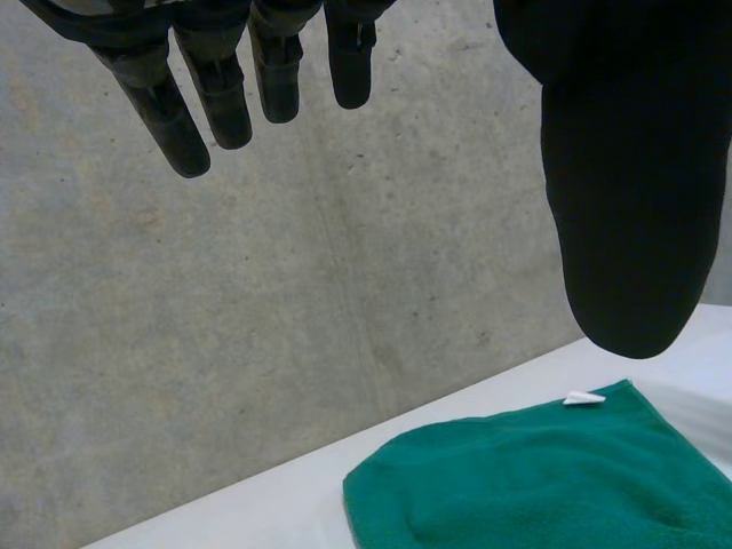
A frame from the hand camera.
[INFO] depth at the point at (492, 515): 17.2 inches
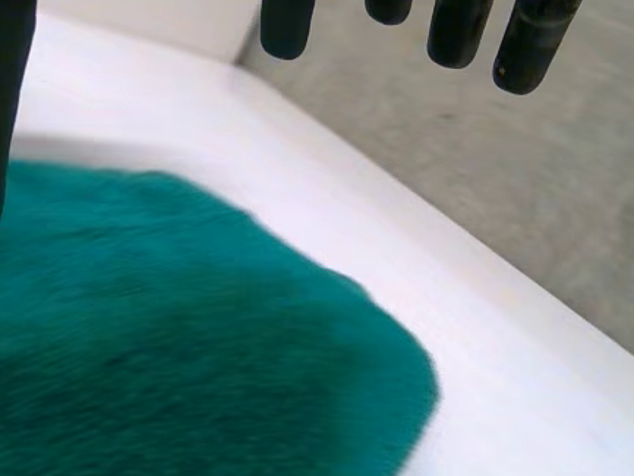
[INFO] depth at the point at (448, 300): 19.5 inches
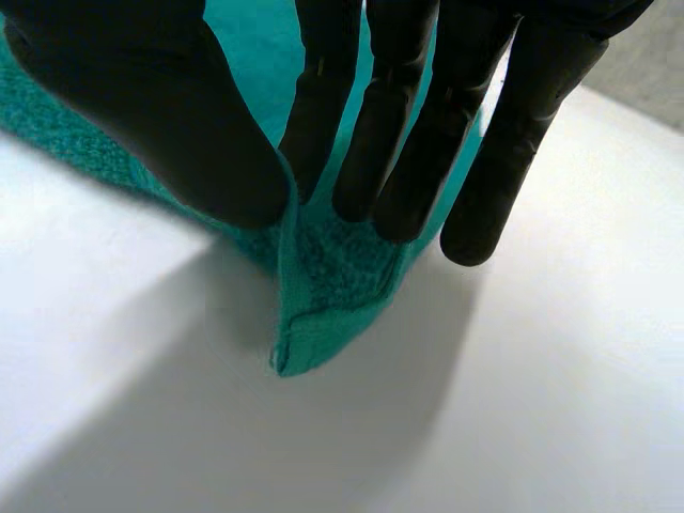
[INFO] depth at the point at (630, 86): 21.8 inches
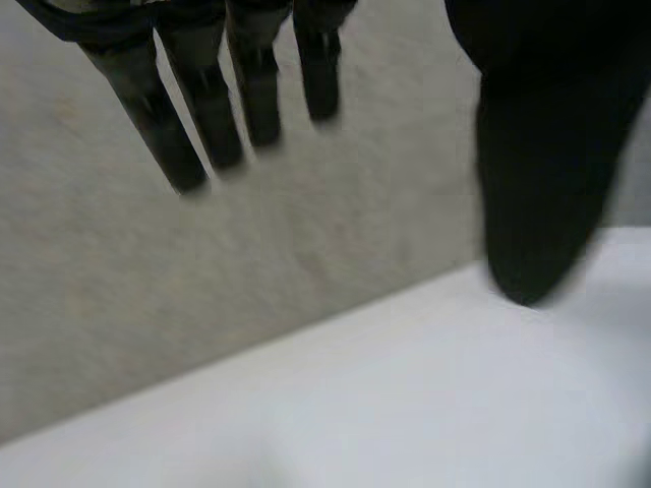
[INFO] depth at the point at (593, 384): 14.7 inches
